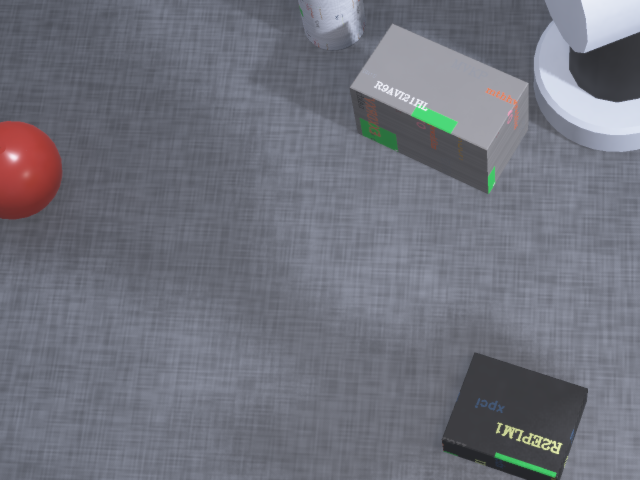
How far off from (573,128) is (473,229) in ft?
0.37

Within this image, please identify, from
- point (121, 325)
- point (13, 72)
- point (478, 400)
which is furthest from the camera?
point (13, 72)

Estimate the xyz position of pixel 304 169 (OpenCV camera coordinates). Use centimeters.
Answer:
(-1.3, -5.8, 128.6)

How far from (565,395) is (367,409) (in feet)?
0.49

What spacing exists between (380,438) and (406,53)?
0.994 ft

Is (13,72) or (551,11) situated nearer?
(551,11)

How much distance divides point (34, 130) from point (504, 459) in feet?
1.50

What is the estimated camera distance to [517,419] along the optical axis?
44.92 inches

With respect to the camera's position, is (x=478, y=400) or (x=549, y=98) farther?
(x=549, y=98)

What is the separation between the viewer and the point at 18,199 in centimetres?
124.4

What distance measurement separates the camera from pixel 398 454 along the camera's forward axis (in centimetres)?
117.0

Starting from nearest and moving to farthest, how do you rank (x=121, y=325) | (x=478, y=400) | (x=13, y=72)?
(x=478, y=400), (x=121, y=325), (x=13, y=72)

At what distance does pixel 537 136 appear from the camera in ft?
4.18

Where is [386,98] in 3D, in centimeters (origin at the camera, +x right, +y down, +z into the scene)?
(5.2, -11.0, 122.2)

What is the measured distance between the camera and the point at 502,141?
122.2cm

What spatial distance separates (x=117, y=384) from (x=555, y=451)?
34.2cm

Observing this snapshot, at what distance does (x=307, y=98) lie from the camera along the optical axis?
1.32 meters

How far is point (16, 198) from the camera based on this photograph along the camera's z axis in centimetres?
124.3

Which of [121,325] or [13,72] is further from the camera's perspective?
[13,72]

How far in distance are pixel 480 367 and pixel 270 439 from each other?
0.17m

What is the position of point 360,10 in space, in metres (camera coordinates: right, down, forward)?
(0.034, -0.191, 1.305)

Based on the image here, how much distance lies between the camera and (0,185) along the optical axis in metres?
1.24

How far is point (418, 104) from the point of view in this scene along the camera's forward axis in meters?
1.22
